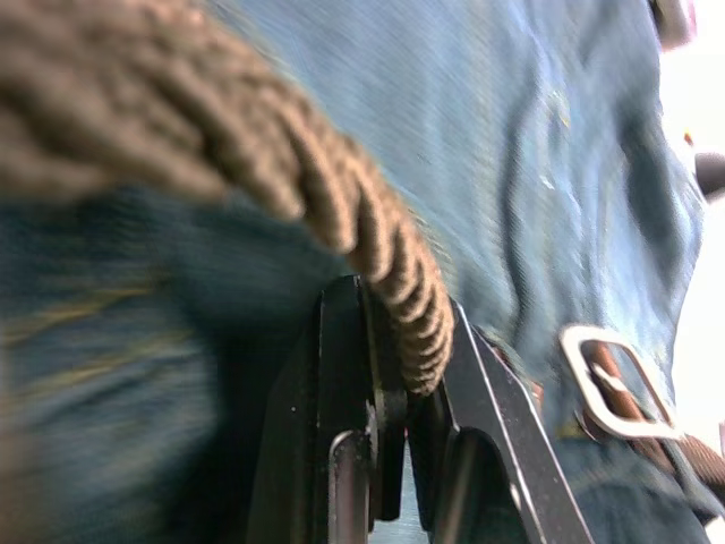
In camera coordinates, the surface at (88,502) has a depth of 0.06m.
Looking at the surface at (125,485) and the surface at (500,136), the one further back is the surface at (500,136).
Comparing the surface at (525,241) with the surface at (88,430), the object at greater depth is the surface at (525,241).
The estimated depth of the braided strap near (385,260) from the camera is 0.05m.
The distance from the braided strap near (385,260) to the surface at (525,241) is 0.11m.
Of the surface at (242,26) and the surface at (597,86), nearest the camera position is the surface at (242,26).
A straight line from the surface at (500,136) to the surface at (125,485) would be 0.14m long.
